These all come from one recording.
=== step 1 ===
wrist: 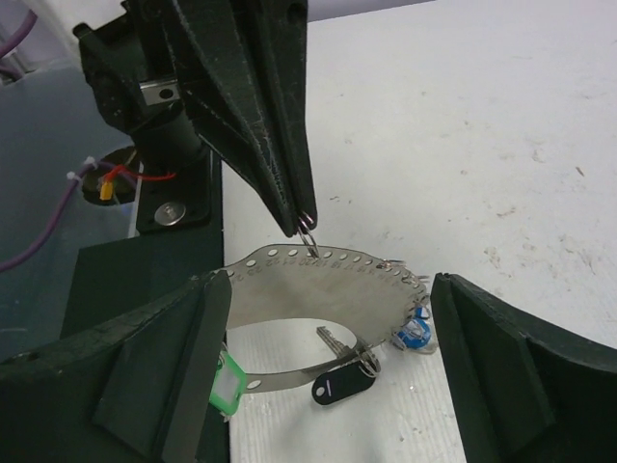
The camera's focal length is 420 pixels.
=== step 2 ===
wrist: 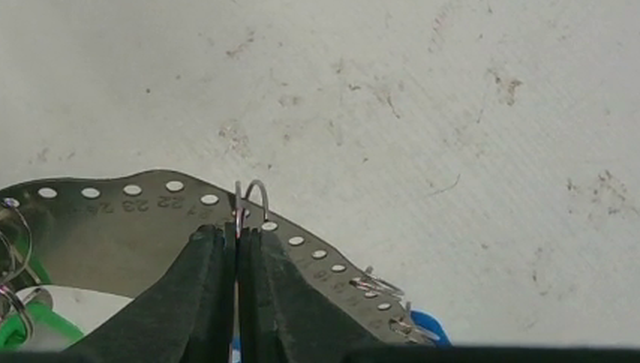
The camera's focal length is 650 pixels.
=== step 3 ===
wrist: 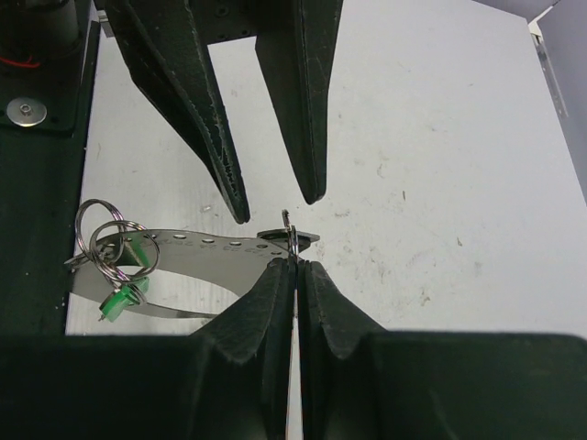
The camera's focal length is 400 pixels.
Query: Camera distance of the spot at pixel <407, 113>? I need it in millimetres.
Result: About 535 mm.
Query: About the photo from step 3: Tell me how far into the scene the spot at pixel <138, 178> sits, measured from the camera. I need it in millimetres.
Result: About 373 mm.
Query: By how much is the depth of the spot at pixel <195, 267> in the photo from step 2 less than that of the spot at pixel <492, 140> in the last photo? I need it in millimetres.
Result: 472 mm.
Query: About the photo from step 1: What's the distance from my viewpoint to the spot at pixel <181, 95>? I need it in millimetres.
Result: About 187 mm.
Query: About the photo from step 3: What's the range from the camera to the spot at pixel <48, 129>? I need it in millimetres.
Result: About 352 mm.
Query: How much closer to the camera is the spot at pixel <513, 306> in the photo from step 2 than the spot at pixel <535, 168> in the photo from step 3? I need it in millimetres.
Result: 311 mm.
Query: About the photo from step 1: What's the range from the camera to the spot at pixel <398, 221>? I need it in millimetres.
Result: About 377 mm.
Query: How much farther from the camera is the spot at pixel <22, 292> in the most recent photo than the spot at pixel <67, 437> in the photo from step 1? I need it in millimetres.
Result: 244 mm.
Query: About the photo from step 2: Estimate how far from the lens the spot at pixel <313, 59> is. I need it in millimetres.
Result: About 326 mm.
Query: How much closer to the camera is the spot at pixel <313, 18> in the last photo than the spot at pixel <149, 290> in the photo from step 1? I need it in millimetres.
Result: 242 mm.
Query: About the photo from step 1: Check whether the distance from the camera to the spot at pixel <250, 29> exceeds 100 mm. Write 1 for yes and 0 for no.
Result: 1
